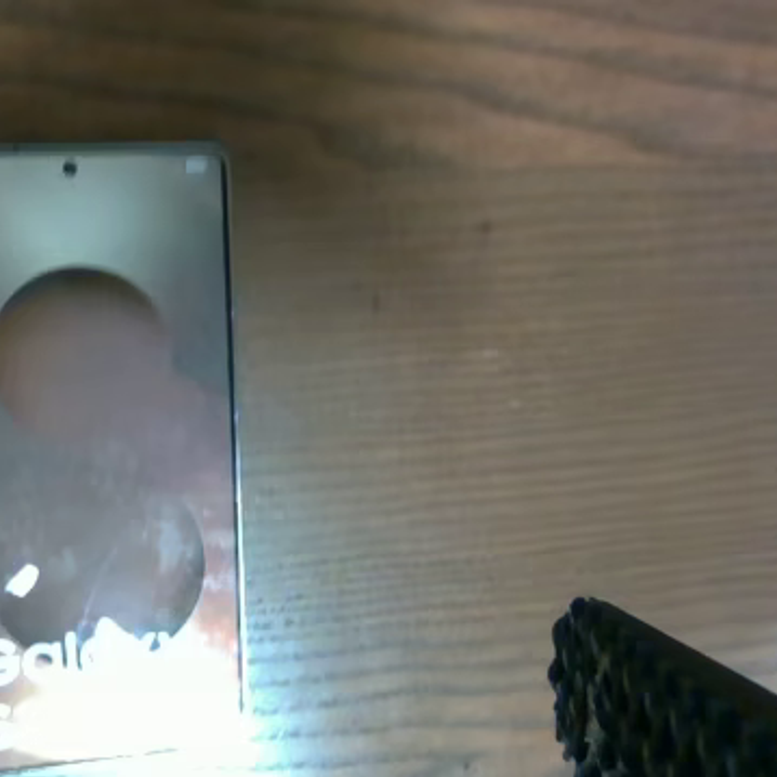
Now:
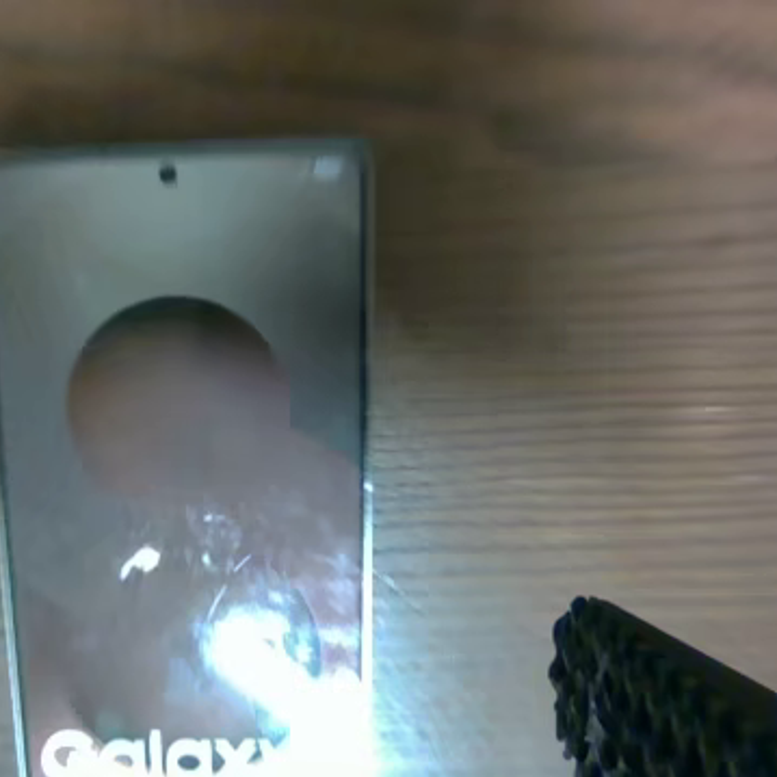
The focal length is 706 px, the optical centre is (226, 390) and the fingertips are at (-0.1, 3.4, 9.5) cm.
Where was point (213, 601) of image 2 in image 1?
[117, 520]
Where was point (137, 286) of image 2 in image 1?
[45, 259]
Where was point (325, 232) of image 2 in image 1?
[195, 216]
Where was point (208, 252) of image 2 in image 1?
[103, 231]
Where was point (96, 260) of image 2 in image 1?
[10, 238]
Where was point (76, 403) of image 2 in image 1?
out of view
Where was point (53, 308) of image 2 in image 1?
out of view
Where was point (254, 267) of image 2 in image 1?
[140, 243]
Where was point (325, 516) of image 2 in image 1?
[203, 441]
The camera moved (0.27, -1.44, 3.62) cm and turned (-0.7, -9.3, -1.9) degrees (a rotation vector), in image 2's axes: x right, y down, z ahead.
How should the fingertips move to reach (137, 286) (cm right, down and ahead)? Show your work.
Same point in image 1: (45, 259)
Lens distortion: small
With the camera's turn undone = (45, 259) rotated by (0.7, 9.3, 1.9) degrees = (167, 250)
Parallax in y = 250 - 286 = -36 px
Pixels from centre = 250 - 390 = -140 px
Depth = (focal length * move down - pixels from centre * move ahead) / parallax = (706 * (-1.44) - (-140) * 3.62) / (-36) = (-1016.64 - (-506.8)) / (-36) = -509.84 / (-36) = 14.2 cm
Right of the camera = (x - centre x) * depth / focal length = (137 - 226) * 14.2 / 706 = -1.8 cm
Down from the camera = (y - centre y) * depth / focal length = (286 - 390) * 14.2 / 706 = -2.1 cm
From the fingertips = (right, down, depth) - fingertips = (-1.8, -2.1, 14.2) - (-0.1, 3.4, 9.5) = (-1.7, -5.5, 4.7) cm
Is that point where the fingertips would close? no
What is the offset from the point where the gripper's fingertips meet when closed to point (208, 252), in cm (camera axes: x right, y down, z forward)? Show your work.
Same point in image 1: (103, 231)
Lens distortion: small
With the camera's turn undone = (103, 231) rotated by (0.7, 9.3, 1.9) degrees = (224, 222)
Parallax in y = 222 - 252 = -30 px
Pixels from centre = 222 - 390 = -168 px
Depth = (focal length * move down - pixels from centre * move ahead) / parallax = (706 * (-1.44) - (-168) * 3.62) / (-30) = (-1016.64 - (-608.16)) / (-30) = -408.48 / (-30) = 13.6 cm
Right of the camera = (x - centre x) * depth / focal length = (208 - 226) * 13.6 / 706 = -0.3 cm
Down from the camera = (y - centre y) * depth / focal length = (252 - 390) * 13.6 / 706 = -2.7 cm
From the fingertips = (right, down, depth) - fingertips = (-0.3, -2.7, 13.6) - (-0.1, 3.4, 9.5) = (-0.2, -6.1, 4.1) cm
Is that point where the fingertips would close? no
